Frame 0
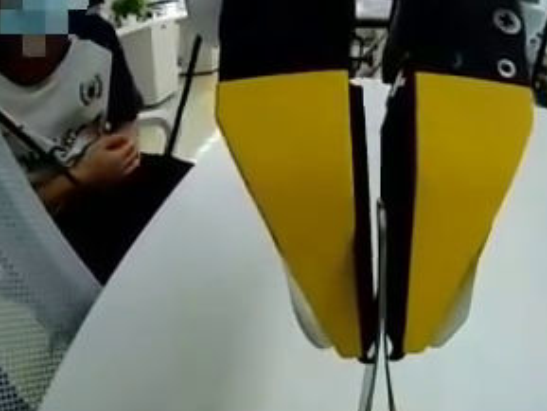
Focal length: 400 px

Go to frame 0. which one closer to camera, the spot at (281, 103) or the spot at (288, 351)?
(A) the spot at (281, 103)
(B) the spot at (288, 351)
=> (A)
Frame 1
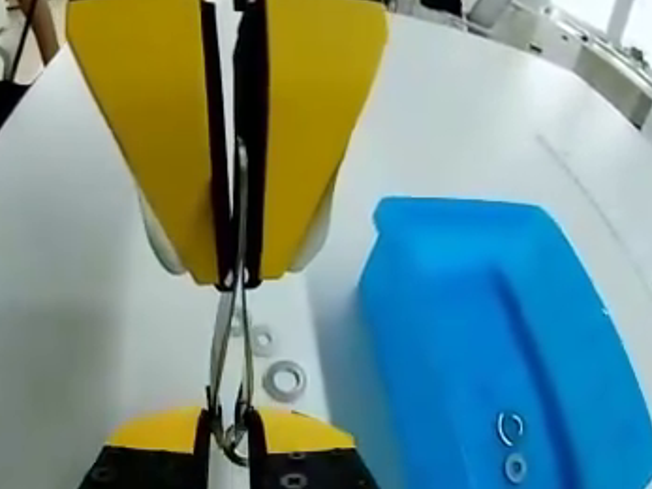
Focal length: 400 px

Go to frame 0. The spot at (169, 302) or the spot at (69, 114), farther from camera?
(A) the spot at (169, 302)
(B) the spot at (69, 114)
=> (B)
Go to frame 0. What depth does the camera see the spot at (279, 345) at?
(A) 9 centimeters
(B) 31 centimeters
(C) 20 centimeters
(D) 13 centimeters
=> (C)
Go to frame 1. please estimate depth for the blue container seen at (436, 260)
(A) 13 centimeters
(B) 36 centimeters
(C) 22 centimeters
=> (C)
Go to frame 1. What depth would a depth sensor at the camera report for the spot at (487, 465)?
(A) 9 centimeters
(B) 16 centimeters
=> (B)
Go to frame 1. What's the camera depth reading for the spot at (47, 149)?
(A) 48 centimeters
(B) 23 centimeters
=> (B)
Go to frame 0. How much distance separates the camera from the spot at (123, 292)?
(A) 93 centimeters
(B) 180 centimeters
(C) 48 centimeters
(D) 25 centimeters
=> (D)
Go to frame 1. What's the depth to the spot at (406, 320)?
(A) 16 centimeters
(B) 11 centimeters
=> (A)
